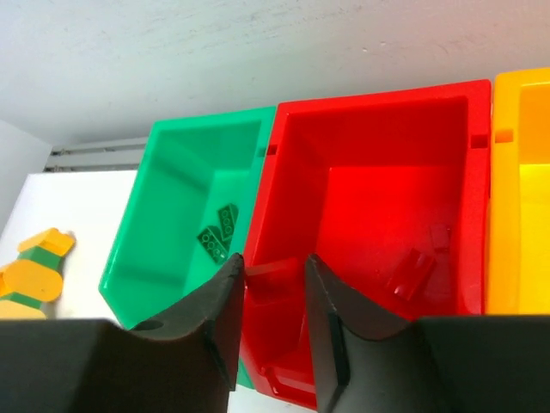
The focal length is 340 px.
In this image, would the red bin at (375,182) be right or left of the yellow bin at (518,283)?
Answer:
left
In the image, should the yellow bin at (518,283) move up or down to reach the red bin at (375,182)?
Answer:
up
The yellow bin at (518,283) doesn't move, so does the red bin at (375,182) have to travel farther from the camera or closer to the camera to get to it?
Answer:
closer
